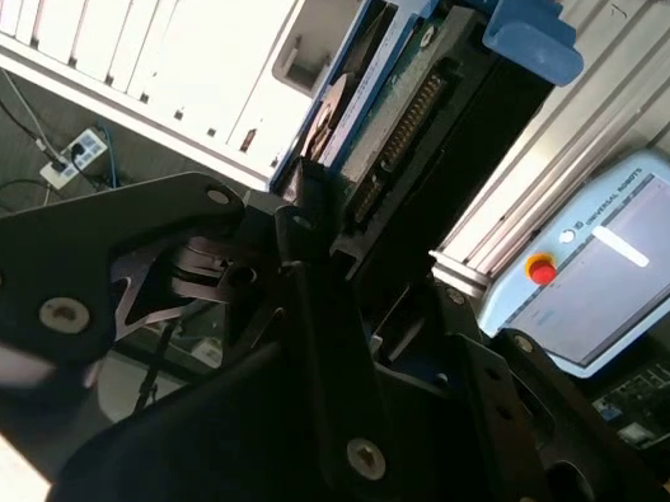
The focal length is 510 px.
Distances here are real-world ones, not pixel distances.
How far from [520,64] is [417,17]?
0.154ft

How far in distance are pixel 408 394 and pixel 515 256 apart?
0.614 meters

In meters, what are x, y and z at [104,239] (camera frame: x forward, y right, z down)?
(0.083, -0.039, -0.002)

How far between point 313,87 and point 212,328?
140.3cm

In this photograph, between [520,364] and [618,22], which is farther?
[618,22]

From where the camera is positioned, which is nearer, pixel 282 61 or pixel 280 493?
pixel 280 493

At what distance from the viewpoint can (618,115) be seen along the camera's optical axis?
55.8 cm

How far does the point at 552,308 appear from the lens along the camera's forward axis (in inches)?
26.36

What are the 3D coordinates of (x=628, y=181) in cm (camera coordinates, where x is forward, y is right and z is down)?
(56.2, 32.4, -7.7)

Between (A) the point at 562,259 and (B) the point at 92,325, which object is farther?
(A) the point at 562,259

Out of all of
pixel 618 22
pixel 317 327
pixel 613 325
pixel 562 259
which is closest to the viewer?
pixel 317 327

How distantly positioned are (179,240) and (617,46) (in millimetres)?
565

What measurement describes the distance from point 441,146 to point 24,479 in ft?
0.298

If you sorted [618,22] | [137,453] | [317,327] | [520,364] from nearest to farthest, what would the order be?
1. [137,453]
2. [317,327]
3. [520,364]
4. [618,22]

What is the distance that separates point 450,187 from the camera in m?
0.111

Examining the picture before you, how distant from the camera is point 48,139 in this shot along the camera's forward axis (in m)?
1.440

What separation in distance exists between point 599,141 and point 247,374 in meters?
0.605

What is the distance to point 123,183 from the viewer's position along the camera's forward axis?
1514 mm

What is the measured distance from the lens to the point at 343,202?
5.03 inches

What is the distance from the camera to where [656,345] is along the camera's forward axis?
1.858 m

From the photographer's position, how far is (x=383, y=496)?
63 millimetres

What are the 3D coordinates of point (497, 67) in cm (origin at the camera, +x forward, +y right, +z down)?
(9.9, 3.2, -3.6)

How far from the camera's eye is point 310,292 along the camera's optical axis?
0.091m
